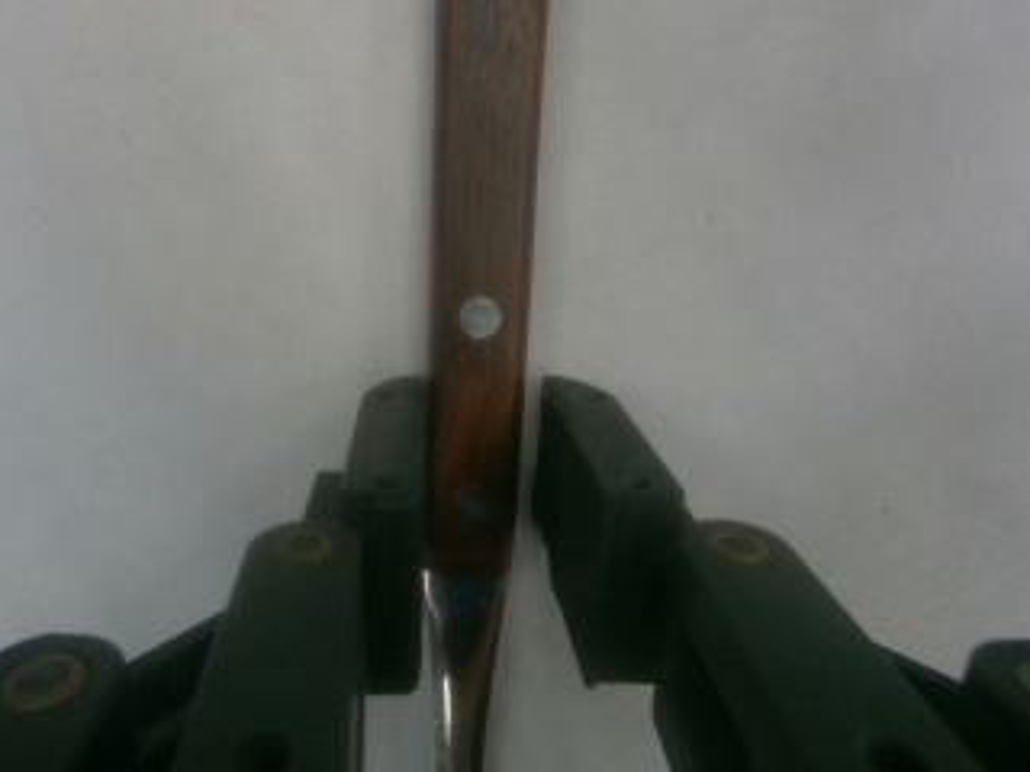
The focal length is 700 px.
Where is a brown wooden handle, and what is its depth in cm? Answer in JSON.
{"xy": [490, 56], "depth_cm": 8.2}
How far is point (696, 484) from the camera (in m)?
0.110
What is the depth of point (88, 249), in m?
0.110
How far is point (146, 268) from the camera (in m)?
0.110
